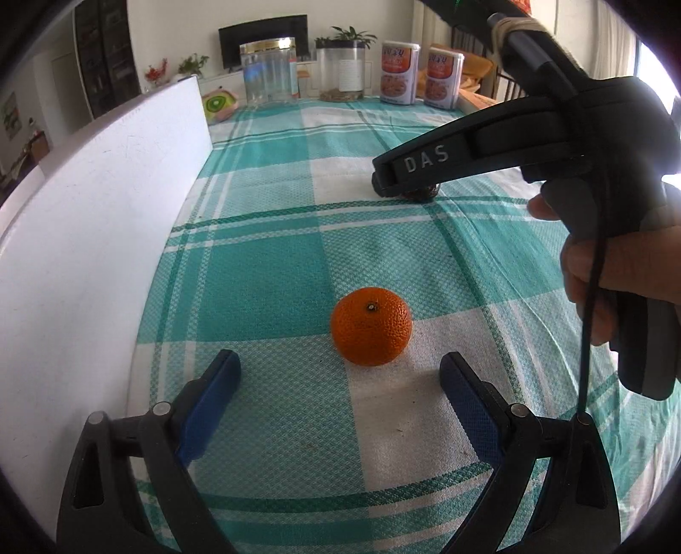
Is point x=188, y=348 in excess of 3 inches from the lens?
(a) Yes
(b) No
(a)

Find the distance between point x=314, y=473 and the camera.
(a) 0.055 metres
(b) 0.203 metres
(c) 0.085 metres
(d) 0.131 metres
(c)

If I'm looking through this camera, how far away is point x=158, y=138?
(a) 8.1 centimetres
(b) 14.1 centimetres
(b)

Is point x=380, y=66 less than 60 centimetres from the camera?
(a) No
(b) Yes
(b)

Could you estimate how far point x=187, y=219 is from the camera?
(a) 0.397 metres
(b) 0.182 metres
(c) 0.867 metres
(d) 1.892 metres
(b)

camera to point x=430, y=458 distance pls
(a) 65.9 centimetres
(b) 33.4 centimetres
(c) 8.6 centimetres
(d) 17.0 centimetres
(c)

